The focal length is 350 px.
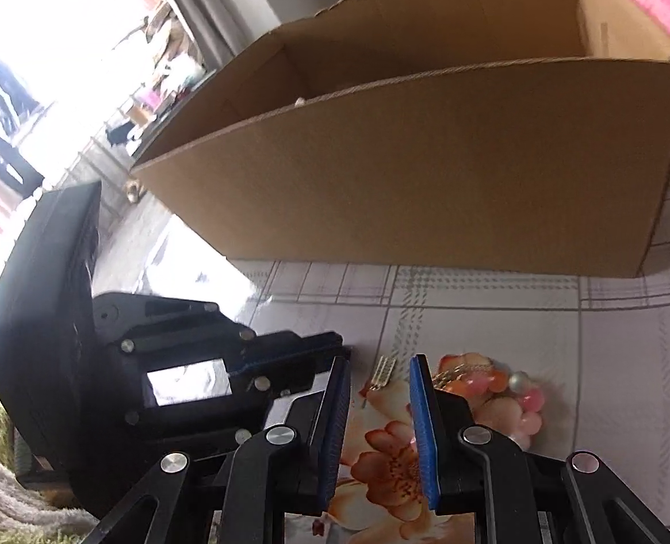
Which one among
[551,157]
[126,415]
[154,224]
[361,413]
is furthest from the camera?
[154,224]

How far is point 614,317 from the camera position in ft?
0.400

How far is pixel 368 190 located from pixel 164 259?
30.0 centimetres

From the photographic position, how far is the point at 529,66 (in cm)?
7.1

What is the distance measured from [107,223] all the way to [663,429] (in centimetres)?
293.3

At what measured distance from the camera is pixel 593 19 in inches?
5.13

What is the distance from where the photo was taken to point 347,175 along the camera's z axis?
5.64 inches

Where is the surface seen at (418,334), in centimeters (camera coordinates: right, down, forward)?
(4.2, 3.2, 17.2)

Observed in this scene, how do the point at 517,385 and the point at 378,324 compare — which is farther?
the point at 378,324

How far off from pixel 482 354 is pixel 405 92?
0.386 ft

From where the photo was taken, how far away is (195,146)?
0.159 metres

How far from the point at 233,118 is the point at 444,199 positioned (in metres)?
0.235

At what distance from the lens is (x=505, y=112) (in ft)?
0.286

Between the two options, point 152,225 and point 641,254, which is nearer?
point 641,254

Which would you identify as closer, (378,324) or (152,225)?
(378,324)

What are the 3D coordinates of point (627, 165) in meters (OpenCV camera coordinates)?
(0.091, -0.036, 0.080)

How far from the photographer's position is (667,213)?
0.397 ft

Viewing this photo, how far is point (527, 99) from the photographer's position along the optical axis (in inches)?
3.15

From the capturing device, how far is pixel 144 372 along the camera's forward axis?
152 mm

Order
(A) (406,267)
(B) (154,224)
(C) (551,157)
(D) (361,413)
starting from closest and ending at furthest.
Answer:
1. (C) (551,157)
2. (D) (361,413)
3. (A) (406,267)
4. (B) (154,224)

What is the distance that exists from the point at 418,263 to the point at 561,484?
144 mm

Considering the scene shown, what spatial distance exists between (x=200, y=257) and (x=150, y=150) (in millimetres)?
121

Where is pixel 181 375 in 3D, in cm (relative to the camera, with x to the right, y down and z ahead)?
(-12.1, 7.8, 24.9)
